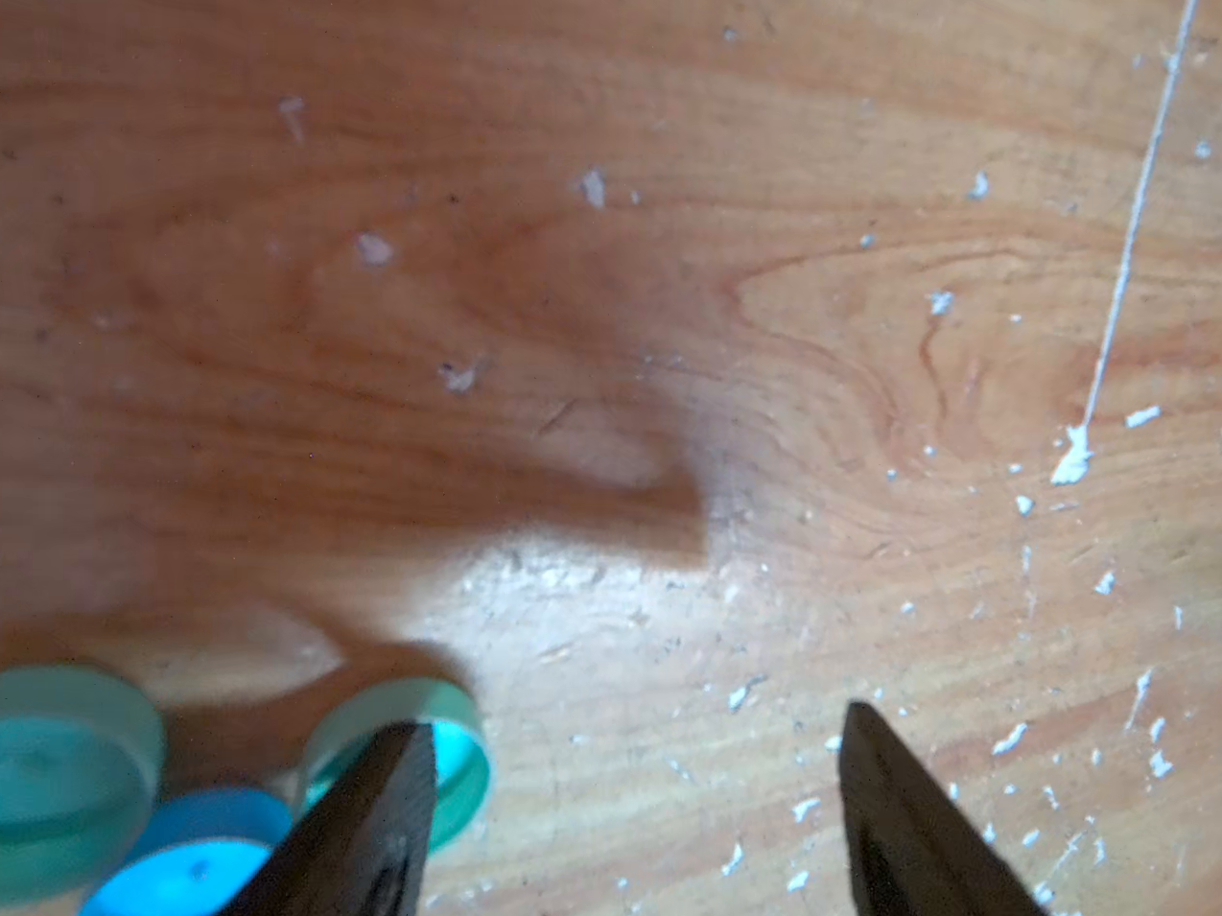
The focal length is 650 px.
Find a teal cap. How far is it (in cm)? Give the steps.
Pixel: (5, 806)
Opposite edges: (5, 671), (5, 905)
Size in the image = 905 - 671 = 234 px
Actual size ≈ 2.7 cm
Depth = focal length · actual size / size in the image = 650 · 2.7 / 234 = 7.5 cm
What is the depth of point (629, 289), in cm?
8.7
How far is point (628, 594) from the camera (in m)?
0.104
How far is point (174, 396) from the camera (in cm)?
7.1
